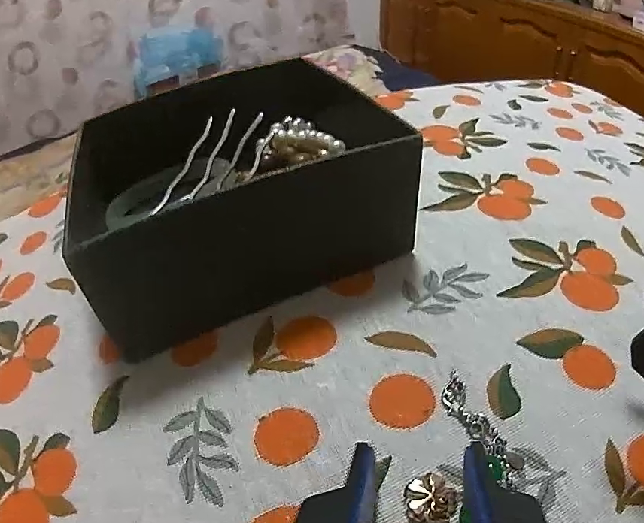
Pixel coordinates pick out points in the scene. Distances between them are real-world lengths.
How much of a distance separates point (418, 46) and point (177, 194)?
1985 mm

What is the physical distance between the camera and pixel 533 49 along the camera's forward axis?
133.1 cm

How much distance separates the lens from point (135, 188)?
24.5 centimetres

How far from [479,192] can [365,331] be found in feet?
0.364

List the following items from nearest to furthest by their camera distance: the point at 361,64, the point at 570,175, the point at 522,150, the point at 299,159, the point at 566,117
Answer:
1. the point at 299,159
2. the point at 570,175
3. the point at 522,150
4. the point at 566,117
5. the point at 361,64

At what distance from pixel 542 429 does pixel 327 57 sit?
142.8 cm

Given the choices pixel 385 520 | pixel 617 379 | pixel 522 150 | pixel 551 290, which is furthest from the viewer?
pixel 522 150

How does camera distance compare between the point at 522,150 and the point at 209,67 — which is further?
the point at 209,67

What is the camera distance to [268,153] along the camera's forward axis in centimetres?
24.2

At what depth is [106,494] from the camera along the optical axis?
0.415 feet

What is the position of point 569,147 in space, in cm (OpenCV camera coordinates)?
(16.0, -8.3, 27.3)

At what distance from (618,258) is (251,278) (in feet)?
0.543

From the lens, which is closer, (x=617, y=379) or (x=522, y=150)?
(x=617, y=379)

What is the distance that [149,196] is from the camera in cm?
25.0

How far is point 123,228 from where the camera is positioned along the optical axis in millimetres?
133

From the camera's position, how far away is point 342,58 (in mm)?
1356

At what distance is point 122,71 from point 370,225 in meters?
2.006

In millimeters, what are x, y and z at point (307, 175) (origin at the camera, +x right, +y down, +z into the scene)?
(-5, -28, 151)

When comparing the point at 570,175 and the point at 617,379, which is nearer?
the point at 617,379

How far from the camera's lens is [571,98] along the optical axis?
0.346 meters

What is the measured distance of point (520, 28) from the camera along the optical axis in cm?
134.7

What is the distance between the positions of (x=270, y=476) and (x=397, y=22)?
89.12 inches

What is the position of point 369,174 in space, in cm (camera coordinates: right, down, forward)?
(1.6, -3.1, 16.1)
